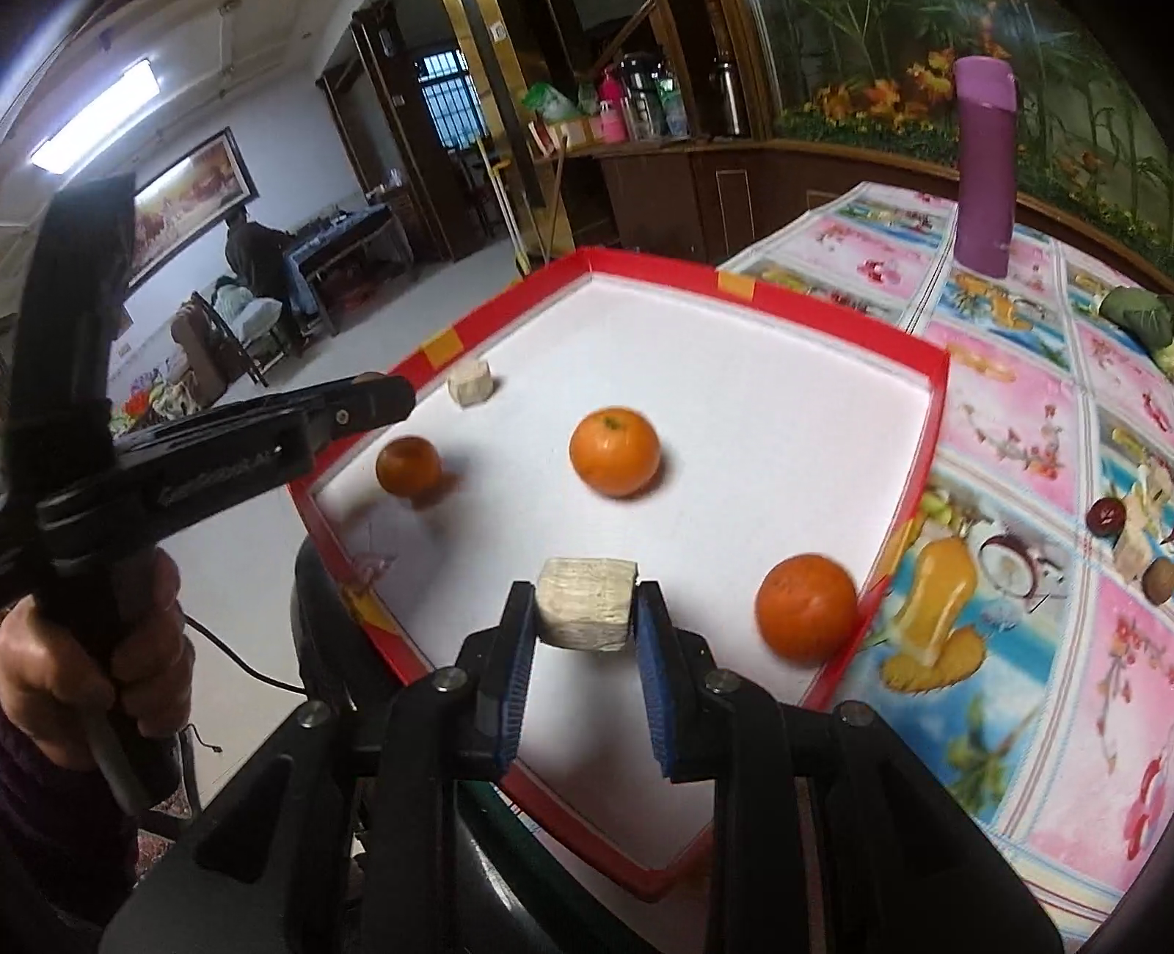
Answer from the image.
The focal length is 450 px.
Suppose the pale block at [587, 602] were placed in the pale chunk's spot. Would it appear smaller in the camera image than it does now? yes
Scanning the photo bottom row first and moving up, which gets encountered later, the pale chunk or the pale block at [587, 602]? the pale chunk
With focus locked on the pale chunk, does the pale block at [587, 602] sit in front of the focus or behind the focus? in front of the focus
